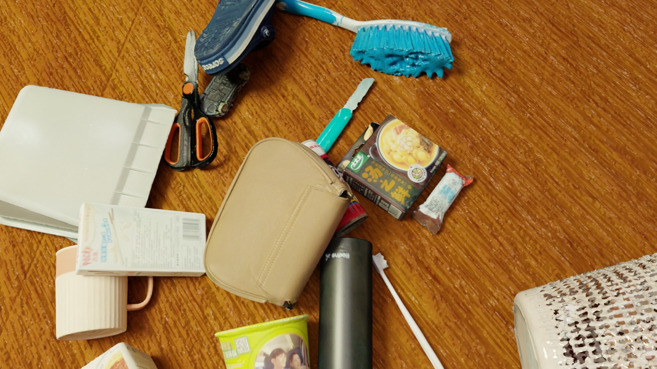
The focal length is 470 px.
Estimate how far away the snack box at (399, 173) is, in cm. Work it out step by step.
Opposite edges: (414, 129), (366, 197)
Actual span ~ 11.9 cm
Span in the image = sqrt((414 - 366)**2 + (197 - 129)**2) = 83 px
Depth = focal length * actual span / span in the image = 470 * 11.9 / 83 = 67.4 cm
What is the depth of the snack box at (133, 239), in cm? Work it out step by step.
Opposite edges: (78, 238), (205, 243)
Actual span ~ 16.4 cm
Span in the image = sqrt((205 - 78)**2 + (243 - 238)**2) = 127 px
Depth = focal length * actual span / span in the image = 470 * 16.4 / 127 = 60.7 cm
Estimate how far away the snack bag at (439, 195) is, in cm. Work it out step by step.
Opposite edges: (458, 172), (422, 225)
Actual span ~ 9.0 cm
Span in the image = sqrt((458 - 422)**2 + (225 - 172)**2) = 64 px
Depth = focal length * actual span / span in the image = 470 * 9.0 / 64 = 66.1 cm
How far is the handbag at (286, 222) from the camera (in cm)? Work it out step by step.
Opposite edges: (309, 148), (236, 295)
Actual span ~ 20.8 cm
Span in the image = sqrt((309 - 236)**2 + (295 - 148)**2) = 164 px
Depth = focal length * actual span / span in the image = 470 * 20.8 / 164 = 59.6 cm
